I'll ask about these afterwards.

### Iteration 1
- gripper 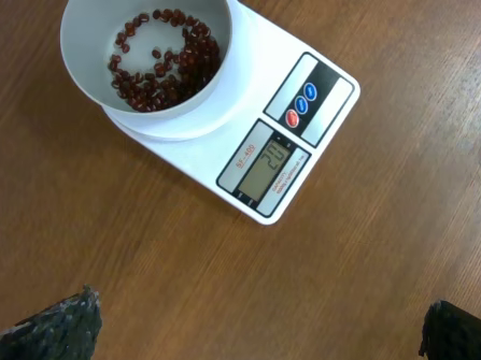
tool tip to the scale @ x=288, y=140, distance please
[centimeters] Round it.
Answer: 22 centimeters

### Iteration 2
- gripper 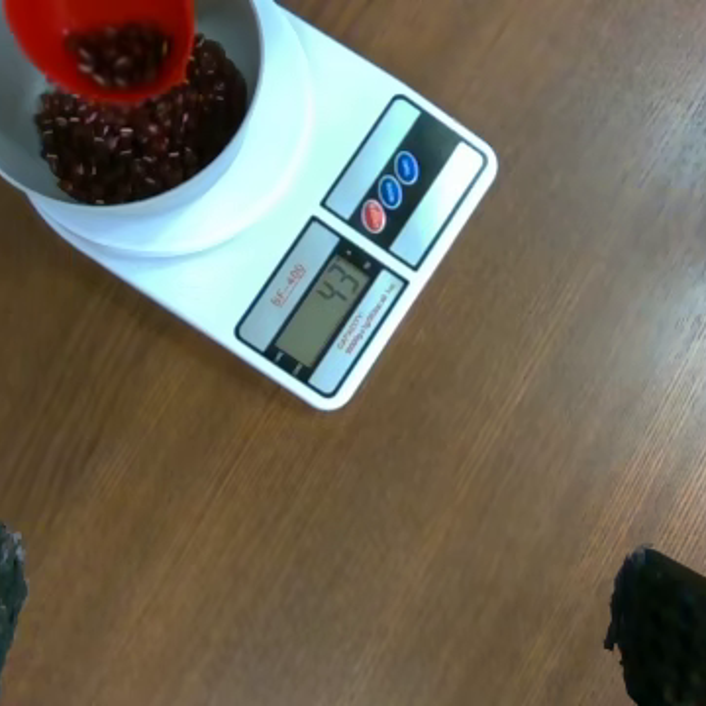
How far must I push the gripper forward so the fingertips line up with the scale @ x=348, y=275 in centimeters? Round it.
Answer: 22 centimeters
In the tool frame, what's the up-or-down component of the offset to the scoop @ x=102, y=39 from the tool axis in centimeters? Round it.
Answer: 7 centimeters up
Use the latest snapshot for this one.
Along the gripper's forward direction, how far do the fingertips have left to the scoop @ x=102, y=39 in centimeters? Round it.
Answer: 17 centimeters

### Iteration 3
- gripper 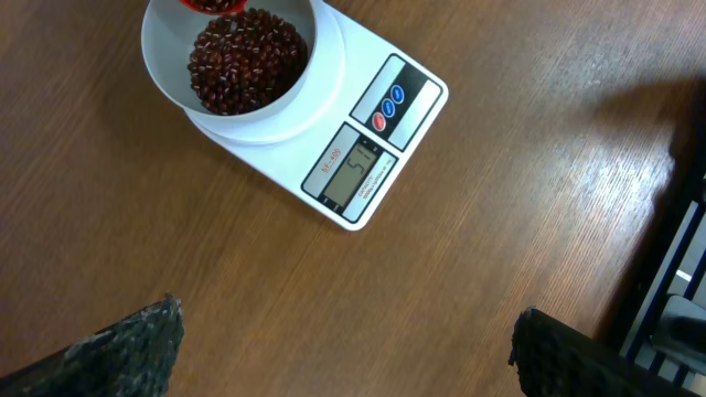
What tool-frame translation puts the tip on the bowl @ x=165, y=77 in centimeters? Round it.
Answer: 13 centimeters left / 4 centimeters up / 19 centimeters forward
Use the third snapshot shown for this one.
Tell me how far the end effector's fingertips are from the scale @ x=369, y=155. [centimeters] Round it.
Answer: 22 centimeters
